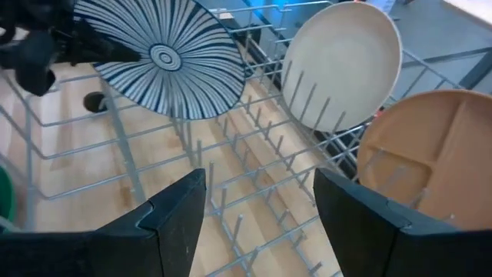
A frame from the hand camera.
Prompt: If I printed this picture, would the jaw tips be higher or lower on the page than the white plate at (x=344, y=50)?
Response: In the picture, the jaw tips appear lower than the white plate at (x=344, y=50).

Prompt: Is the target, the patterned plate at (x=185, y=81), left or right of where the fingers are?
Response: Looks like left.

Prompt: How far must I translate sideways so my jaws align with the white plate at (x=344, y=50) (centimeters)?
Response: Around 14.3 cm right.

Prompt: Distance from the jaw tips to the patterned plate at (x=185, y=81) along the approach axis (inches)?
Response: The patterned plate at (x=185, y=81): 10.3 in.

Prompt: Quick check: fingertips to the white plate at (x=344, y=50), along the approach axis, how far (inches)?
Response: The white plate at (x=344, y=50) is 12.3 in ahead.

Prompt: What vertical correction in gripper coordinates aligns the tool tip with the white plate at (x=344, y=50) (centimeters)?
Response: Go 4.4 cm up.

